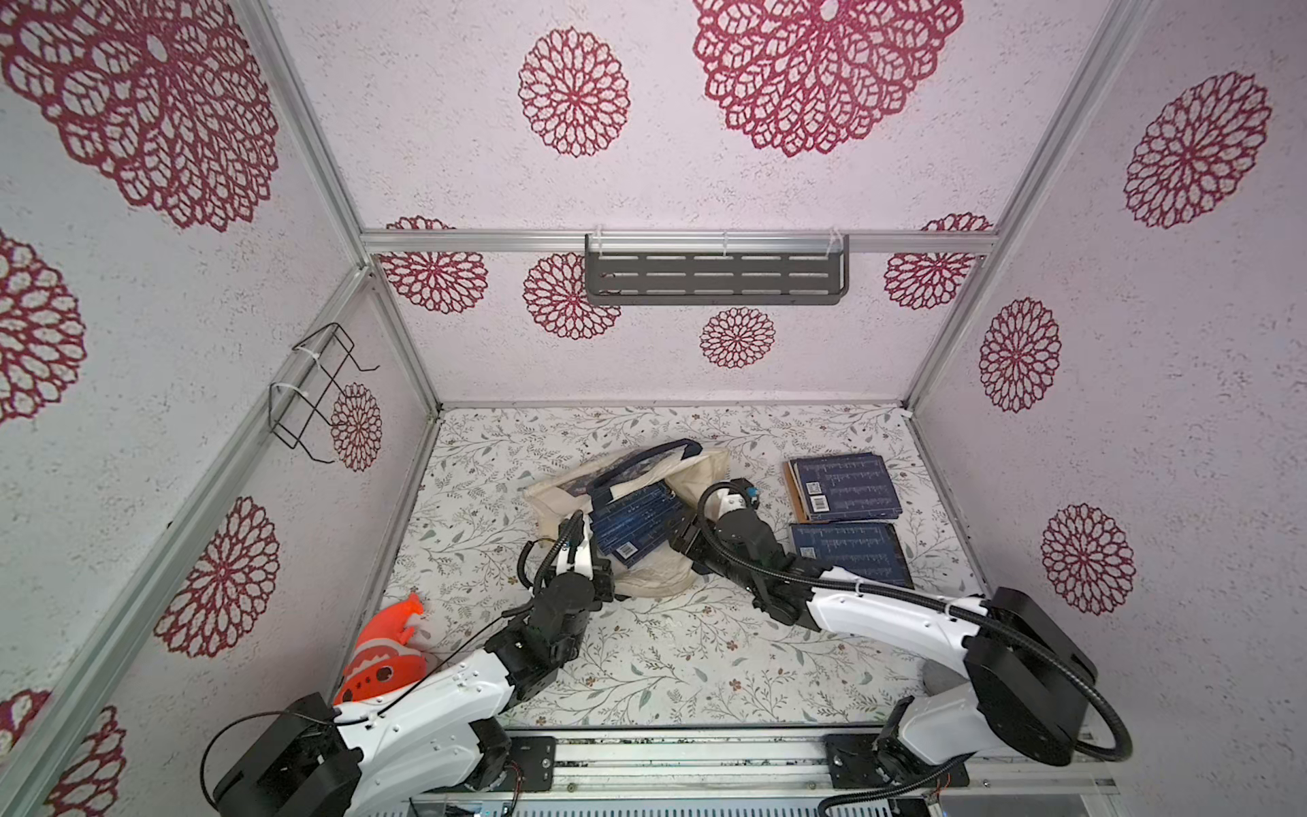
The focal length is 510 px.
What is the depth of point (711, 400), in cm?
128.0
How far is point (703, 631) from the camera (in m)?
0.885
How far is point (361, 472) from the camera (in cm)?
98.6
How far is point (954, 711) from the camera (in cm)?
56.0
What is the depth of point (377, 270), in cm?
98.1
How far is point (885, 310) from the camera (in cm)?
109.0
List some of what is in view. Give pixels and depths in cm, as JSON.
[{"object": "blue grid cover book", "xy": [858, 486], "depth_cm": 101.4}, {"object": "red plastic object", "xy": [383, 662], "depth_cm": 76.6}]
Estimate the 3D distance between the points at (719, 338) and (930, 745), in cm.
83.3
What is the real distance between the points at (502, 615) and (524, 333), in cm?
65.6
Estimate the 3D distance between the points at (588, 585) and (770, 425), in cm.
71.6
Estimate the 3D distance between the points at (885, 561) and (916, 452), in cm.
33.0
